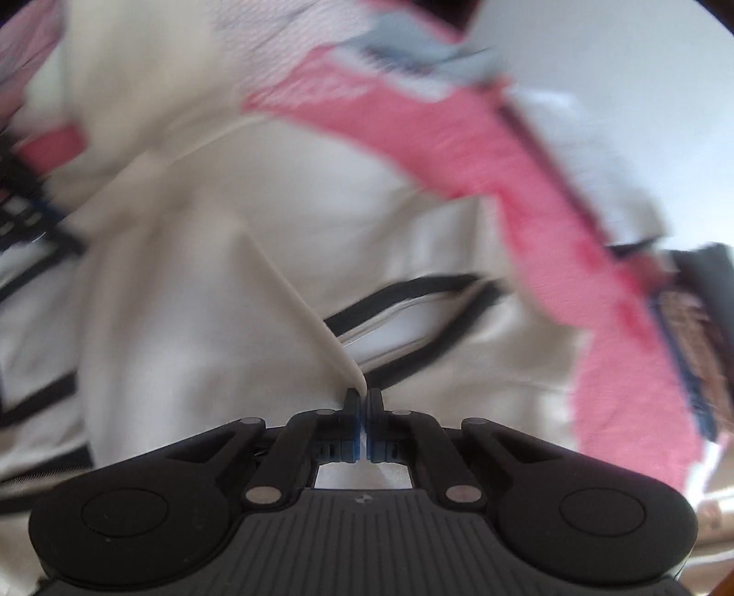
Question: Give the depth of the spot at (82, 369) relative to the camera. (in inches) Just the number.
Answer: 4.8

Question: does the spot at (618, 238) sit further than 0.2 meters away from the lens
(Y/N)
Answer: Y

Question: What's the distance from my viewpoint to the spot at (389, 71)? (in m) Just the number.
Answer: 0.395

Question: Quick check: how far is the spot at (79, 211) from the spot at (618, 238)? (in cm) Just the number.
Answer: 54.8

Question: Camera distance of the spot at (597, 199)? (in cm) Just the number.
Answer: 34.7

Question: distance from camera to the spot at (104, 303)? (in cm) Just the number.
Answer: 13.5

